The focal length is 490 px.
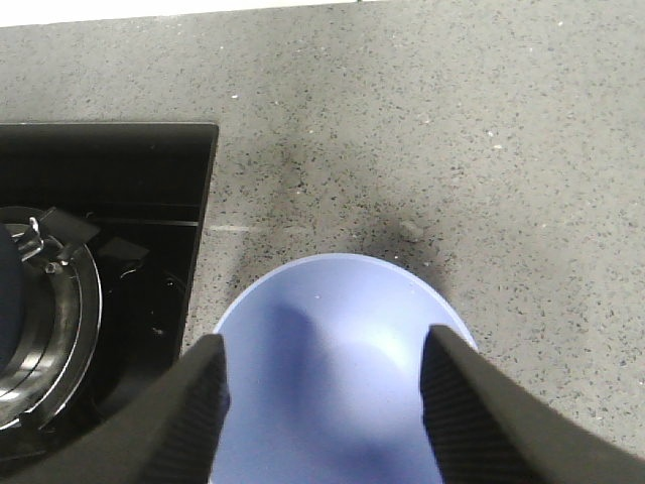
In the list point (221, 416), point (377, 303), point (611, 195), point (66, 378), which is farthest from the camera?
point (66, 378)

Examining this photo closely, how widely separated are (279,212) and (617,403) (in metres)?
0.24

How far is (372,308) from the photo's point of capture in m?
0.29

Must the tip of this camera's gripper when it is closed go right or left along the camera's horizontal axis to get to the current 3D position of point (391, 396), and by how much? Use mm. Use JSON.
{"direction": "right", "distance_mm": 38}

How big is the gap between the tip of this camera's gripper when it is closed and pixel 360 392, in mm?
194

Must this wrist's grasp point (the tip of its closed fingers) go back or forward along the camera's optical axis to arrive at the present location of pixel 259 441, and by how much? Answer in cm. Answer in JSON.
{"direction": "forward", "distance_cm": 16.2}

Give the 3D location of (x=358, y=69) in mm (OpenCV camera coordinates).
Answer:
(24, -124, 377)

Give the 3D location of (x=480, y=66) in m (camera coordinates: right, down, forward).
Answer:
(0.110, -0.119, 0.357)

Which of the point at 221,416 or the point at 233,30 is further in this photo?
the point at 233,30

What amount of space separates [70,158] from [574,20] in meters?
0.40

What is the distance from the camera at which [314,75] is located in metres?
0.38

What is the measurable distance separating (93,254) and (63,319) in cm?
5.0

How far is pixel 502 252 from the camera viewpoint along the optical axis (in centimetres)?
31.6

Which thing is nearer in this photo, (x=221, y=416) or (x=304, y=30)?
(x=221, y=416)

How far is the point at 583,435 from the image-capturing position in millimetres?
72

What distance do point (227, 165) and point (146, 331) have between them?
0.13 metres

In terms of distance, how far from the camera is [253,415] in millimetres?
284

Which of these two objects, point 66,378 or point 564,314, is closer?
point 564,314

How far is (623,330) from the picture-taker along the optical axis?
11.39 inches

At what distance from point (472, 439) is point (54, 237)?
359mm

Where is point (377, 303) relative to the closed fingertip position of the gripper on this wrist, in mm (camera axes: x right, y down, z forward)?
(29, 9, 166)

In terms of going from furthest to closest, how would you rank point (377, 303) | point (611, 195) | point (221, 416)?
point (611, 195), point (377, 303), point (221, 416)

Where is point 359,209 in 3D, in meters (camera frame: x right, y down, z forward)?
(0.023, -0.016, 0.344)

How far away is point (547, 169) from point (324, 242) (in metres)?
0.15

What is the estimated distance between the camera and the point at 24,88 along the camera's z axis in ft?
1.46

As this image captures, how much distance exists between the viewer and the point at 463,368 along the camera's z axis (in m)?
0.09

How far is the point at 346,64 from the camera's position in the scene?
0.38 meters
